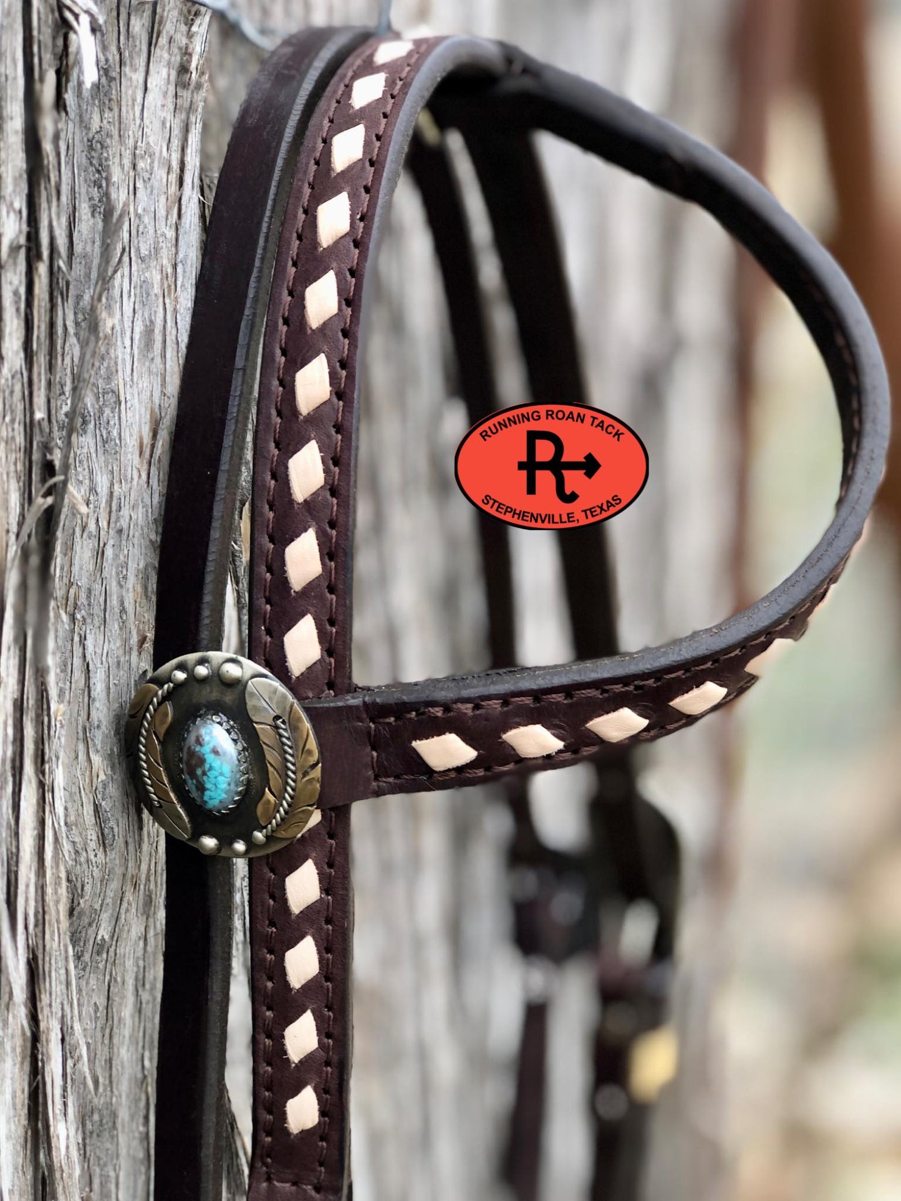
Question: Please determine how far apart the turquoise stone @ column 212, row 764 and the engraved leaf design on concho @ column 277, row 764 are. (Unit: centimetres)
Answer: 1.2 centimetres.

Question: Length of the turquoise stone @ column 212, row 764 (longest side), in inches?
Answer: 0.7 inches.

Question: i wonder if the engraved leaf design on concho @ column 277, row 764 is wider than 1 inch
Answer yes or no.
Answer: No.

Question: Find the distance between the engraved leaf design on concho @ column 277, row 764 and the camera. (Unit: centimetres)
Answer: 27.1 centimetres.

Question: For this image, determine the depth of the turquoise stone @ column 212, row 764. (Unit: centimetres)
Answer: 27.1 centimetres.

